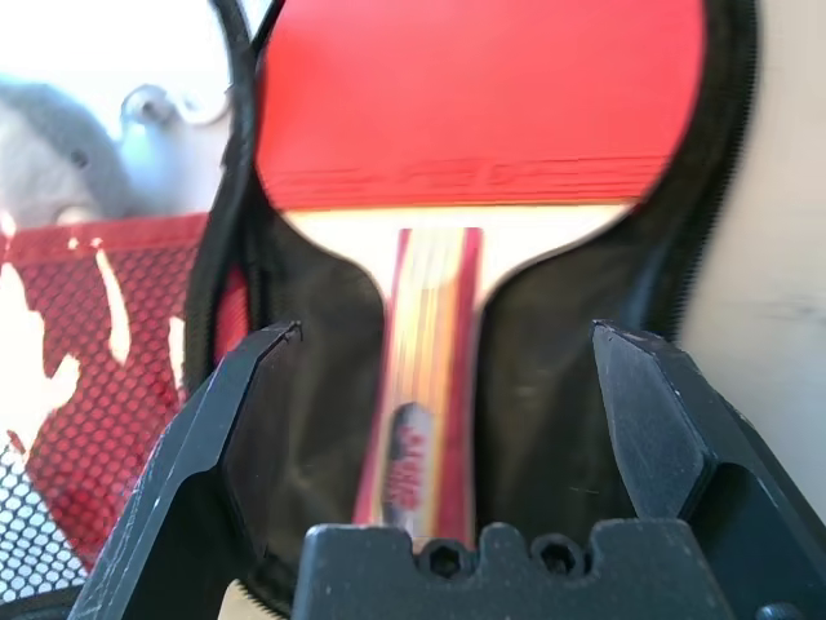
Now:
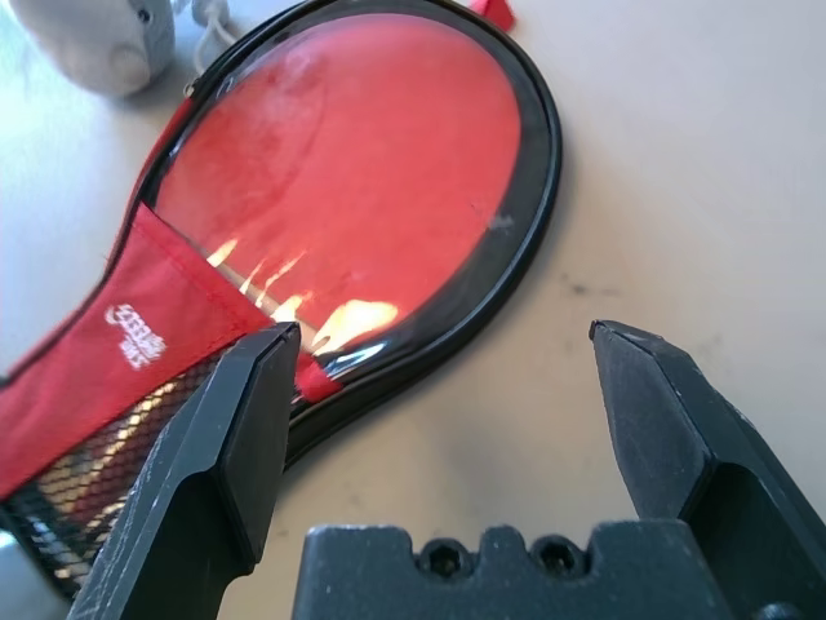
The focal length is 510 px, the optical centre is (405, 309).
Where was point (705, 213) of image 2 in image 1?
out of view
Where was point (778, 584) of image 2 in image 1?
on the gripper
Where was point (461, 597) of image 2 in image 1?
on the gripper
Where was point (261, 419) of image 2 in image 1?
on the gripper
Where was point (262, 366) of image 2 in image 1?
on the gripper
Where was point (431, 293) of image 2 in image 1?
hidden
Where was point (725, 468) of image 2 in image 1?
on the gripper
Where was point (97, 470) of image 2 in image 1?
out of view
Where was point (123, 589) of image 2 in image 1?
on the gripper
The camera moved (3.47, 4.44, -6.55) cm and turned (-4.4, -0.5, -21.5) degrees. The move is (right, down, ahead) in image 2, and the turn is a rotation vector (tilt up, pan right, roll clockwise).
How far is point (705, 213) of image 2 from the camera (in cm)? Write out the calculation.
Same point in image 1: out of view, so can't triangulate
Depth by eye ≈ 19.9 cm
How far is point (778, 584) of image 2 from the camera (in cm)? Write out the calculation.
Same point in image 1: it moves with the camera, so can't triangulate
Depth by eye ≈ 6.9 cm
